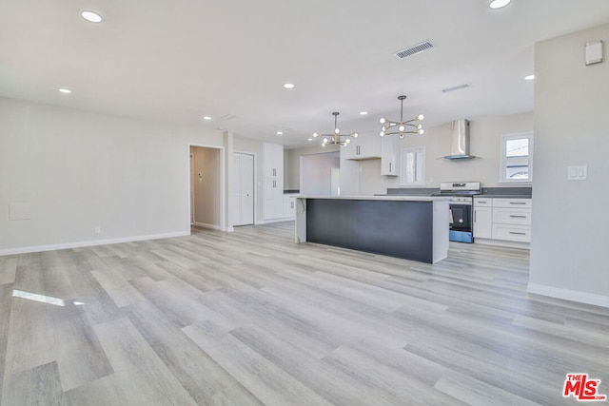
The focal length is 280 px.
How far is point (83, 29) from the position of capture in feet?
8.42

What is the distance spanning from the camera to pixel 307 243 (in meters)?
5.43

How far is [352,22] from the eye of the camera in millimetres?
2475

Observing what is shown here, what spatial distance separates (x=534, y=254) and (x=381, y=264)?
1.65 m

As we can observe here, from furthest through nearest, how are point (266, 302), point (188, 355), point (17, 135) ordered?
1. point (17, 135)
2. point (266, 302)
3. point (188, 355)

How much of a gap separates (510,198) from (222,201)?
621cm

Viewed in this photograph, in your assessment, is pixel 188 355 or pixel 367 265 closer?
pixel 188 355

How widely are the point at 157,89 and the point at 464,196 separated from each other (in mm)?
5711

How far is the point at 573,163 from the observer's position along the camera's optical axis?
2648mm

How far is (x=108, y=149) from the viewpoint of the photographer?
5.41m

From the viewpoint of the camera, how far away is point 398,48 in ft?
9.62

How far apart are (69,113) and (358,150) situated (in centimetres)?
603

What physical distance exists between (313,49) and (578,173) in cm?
282

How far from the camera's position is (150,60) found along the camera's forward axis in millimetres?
3184

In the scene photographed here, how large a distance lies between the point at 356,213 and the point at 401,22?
284 cm

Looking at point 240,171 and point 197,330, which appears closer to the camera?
point 197,330

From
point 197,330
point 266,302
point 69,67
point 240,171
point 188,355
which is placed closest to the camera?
point 188,355

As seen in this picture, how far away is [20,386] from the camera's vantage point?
1.48 metres

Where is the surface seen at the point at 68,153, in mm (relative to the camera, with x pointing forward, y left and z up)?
(4996, 4203, 880)

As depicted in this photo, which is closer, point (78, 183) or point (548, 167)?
point (548, 167)

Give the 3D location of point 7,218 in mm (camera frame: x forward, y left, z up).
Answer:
(4512, 4773, -244)

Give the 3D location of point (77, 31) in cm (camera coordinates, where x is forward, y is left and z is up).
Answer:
(261, 211, 159)

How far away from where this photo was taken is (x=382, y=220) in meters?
4.35
